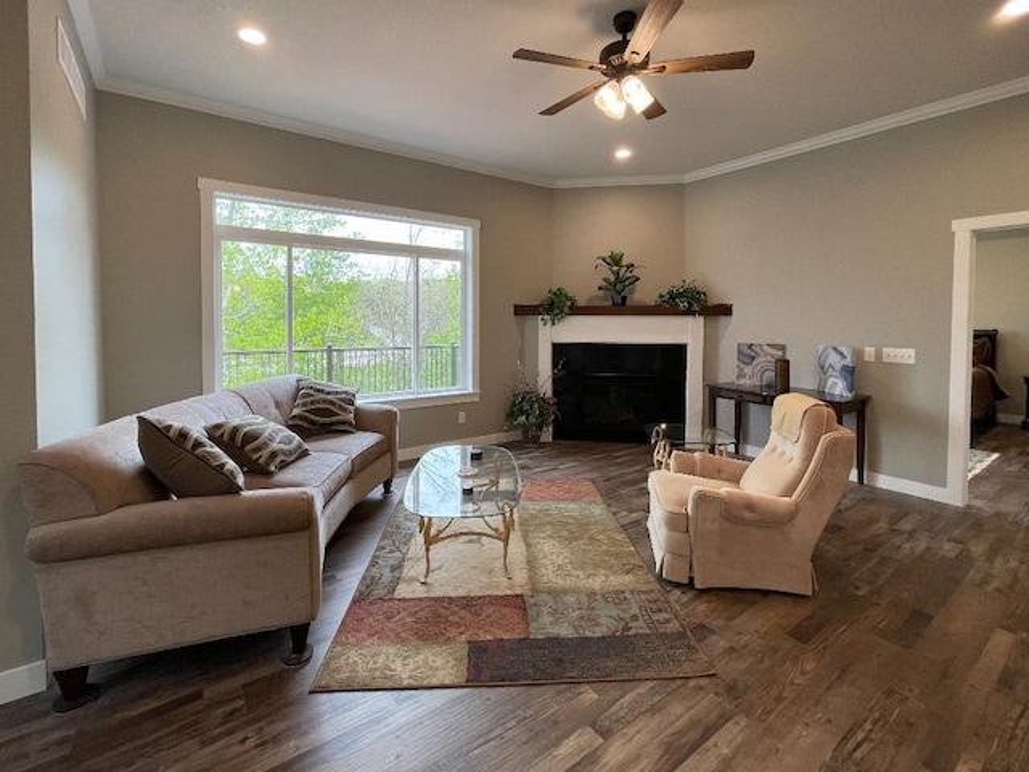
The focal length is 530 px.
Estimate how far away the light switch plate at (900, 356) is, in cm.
434.4
